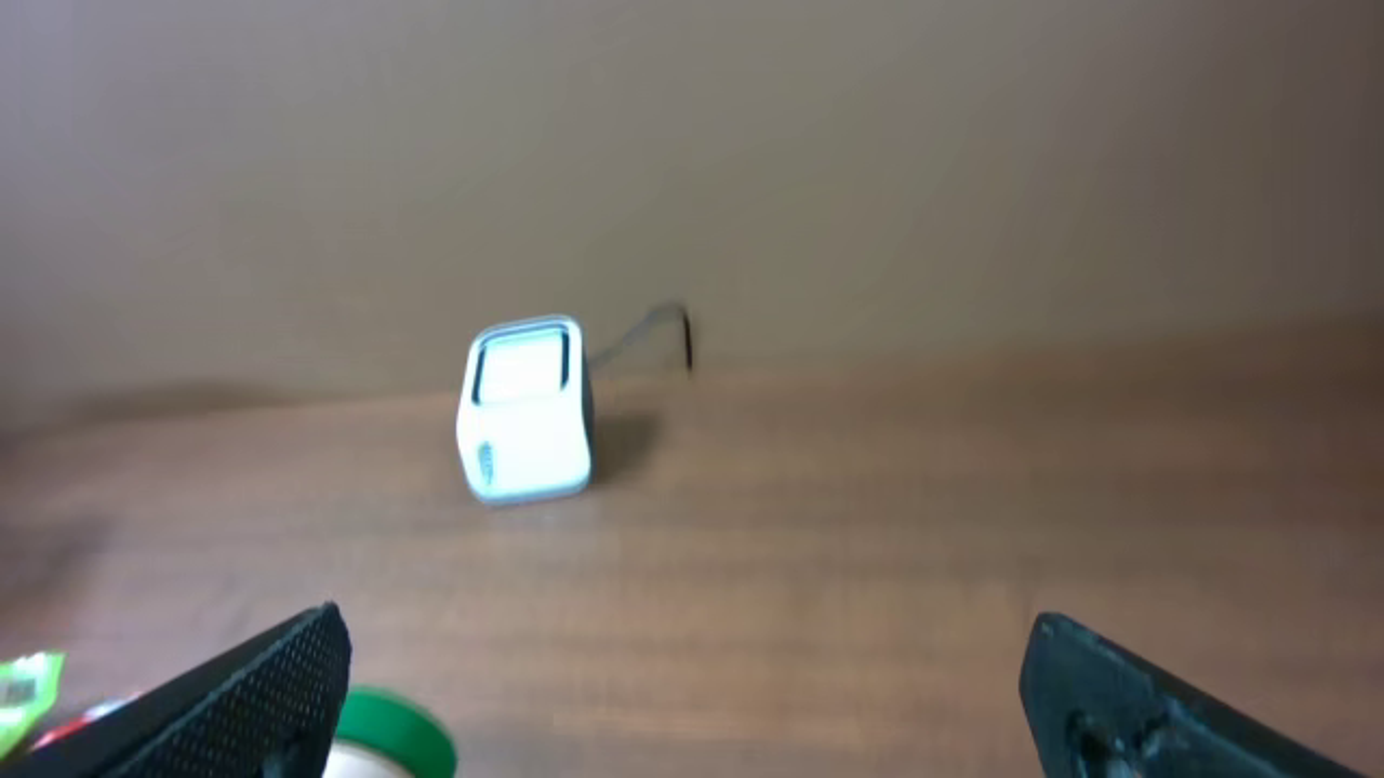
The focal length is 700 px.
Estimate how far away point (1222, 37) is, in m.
0.468
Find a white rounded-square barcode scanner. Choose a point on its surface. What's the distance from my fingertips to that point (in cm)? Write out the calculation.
Where the fingertips would meet: at (683, 644), depth: about 9.5 cm
White rounded-square barcode scanner: at (526, 420), depth: about 48.2 cm
Ahead = object depth - fingertip depth = 48.2 - 9.5 = 38.7 cm
Right of the fingertips: about -10.9 cm
Down from the fingertips: about -1.2 cm
Straight-line distance = sqrt(ahead^2 + right^2 + down^2) = sqrt(38.7^2 + (-10.9)^2 + (-1.2)^2) = 40.2 cm
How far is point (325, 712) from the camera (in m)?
0.089
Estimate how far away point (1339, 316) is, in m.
0.539
